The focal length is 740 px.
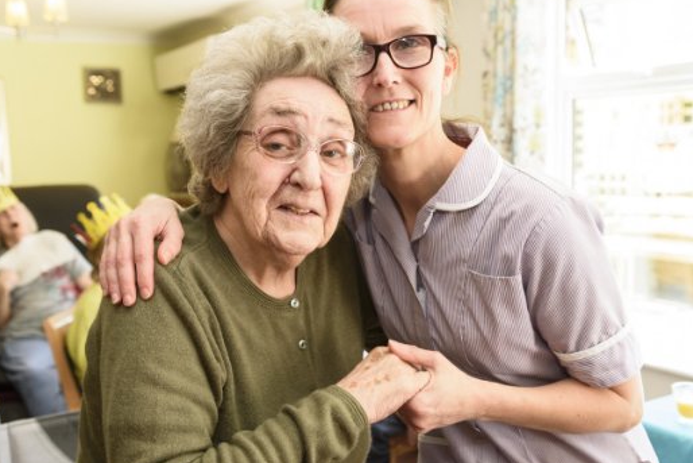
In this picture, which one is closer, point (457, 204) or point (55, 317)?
point (457, 204)

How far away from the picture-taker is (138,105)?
7.49 metres

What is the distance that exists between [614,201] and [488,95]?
0.86 m

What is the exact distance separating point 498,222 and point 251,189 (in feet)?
1.16

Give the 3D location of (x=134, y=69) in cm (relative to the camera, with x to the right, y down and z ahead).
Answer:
(-211, -160, 743)

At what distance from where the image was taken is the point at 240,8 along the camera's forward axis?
614 centimetres

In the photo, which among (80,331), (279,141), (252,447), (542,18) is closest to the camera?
(252,447)

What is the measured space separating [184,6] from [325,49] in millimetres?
5427

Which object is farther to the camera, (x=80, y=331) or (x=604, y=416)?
(x=80, y=331)

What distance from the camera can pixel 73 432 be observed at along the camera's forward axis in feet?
5.24

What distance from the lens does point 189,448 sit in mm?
854

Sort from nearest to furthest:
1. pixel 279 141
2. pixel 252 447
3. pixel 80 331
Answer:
pixel 252 447 → pixel 279 141 → pixel 80 331

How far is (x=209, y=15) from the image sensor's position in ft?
21.4

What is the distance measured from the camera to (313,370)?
110 cm

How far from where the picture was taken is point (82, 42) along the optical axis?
7.13 metres

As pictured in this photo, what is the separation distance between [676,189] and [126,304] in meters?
3.12

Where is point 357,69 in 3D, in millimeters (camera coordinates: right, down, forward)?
(17, -240, 1107)

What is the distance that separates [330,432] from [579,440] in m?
0.43

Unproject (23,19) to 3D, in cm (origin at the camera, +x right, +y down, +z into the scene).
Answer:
(-217, -142, 505)

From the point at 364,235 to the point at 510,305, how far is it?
11.8 inches

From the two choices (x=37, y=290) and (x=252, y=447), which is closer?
(x=252, y=447)

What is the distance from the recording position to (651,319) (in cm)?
355

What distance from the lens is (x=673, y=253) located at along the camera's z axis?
350 cm
